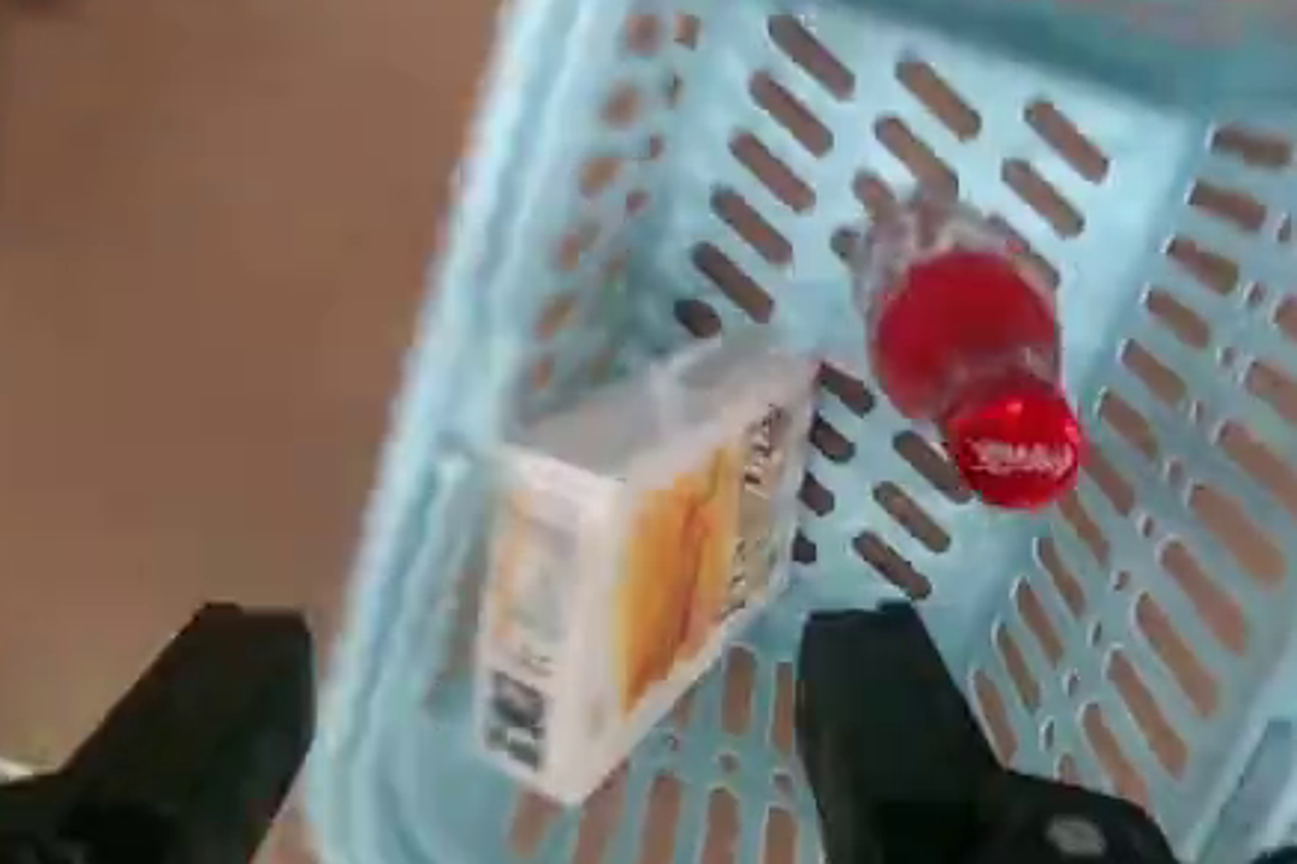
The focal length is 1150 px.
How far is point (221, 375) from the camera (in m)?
0.47
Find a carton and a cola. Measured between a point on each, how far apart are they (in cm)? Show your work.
Carton: at (633, 586), depth ≈ 30.6 cm
Cola: at (977, 372), depth ≈ 25.4 cm
Offset across the image ≈ 9.8 cm
Depth offset = 30.6 − 25.4 = 5.2 cm
Total distance = √(offset across the image² + depth offset²) = √(9.8² + 5.2²) = 11.1 cm
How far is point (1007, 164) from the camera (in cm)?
40.8
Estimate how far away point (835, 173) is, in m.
0.42
